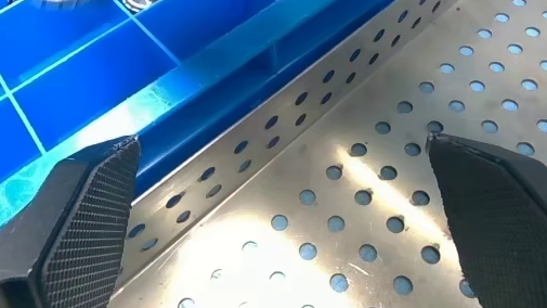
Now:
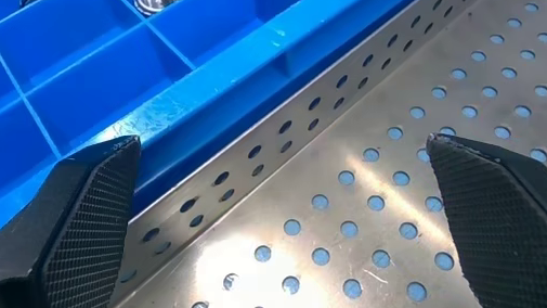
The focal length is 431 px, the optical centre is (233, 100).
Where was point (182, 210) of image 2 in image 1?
[168, 206]
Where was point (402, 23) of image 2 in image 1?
[388, 18]
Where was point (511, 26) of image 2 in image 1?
[499, 21]
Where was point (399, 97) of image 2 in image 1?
[387, 92]
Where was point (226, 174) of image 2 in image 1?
[213, 169]
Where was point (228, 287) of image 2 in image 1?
[214, 283]
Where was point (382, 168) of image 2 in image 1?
[370, 163]
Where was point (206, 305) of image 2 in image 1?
[193, 301]
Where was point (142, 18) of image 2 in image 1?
[129, 15]
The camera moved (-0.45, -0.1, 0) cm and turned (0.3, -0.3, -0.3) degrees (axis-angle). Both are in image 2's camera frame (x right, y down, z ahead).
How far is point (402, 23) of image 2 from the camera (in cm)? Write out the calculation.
Match in image 1: (388, 18)
Lens distortion: small
With the camera's turn undone = (388, 18) rotated by (-0.3, 0.3, 0.3) degrees = (391, 21)
Shift in x = 391 − 402 = -11 px
Pixels from centre = 391 − 233 = 158 px
Depth = (focal length × move right − pixels from centre × move ahead) / shift = (431 × (-0.45) − 158 × 0) / (-11) = (-193.95 − 0) / (-11) = -193.95 / (-11) = 17.6 cm
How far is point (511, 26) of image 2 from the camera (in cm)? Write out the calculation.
Match in image 1: (499, 21)
Lens distortion: small
With the camera's turn undone = (499, 21) rotated by (-0.3, 0.3, 0.3) degrees = (502, 24)
Shift in x = 502 − 511 = -9 px, too small to triangulate
Depth by eye ≈ 21.7 cm
